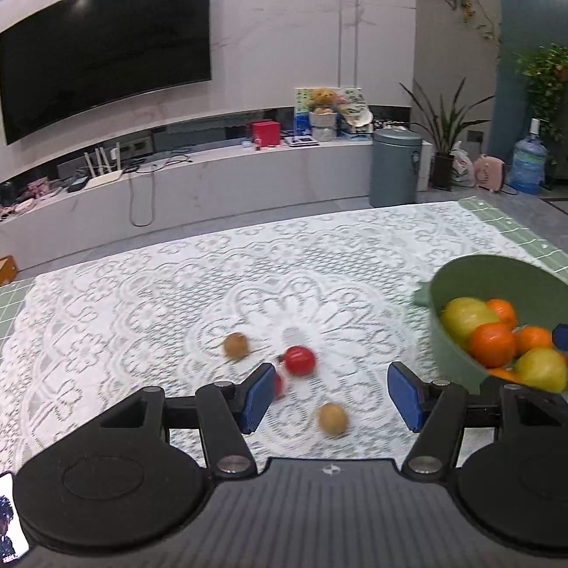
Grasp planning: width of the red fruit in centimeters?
3.3 cm

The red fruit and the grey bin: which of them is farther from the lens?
the grey bin

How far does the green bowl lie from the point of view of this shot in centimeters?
34.7 cm

